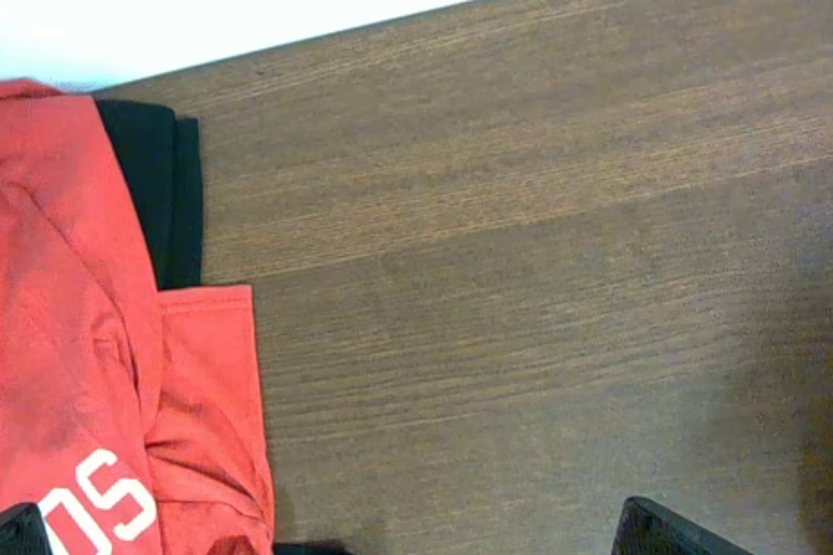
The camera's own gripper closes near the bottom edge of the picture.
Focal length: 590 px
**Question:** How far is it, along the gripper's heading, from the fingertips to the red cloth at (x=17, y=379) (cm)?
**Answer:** Roughly 22.0 cm.

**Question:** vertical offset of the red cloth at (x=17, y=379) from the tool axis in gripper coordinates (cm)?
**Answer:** 10.5 cm down.

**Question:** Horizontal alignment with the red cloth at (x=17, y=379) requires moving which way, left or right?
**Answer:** Left.

